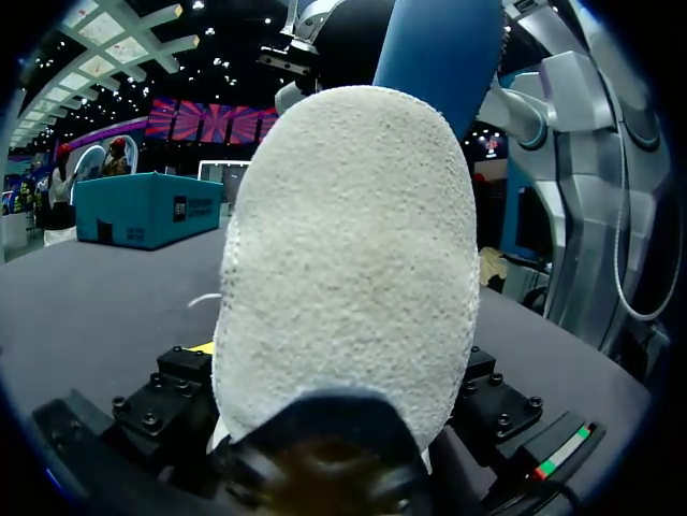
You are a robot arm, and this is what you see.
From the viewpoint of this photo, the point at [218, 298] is 20.8 centimetres away.
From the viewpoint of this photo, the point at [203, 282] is 23.9 centimetres away.
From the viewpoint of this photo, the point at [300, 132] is 5.7 centimetres away.
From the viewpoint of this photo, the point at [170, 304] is 17.2 centimetres away.
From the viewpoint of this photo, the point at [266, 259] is 5.1 centimetres away.
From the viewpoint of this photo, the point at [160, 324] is 13.9 centimetres away.
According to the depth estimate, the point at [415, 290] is 4.9 centimetres from the camera.
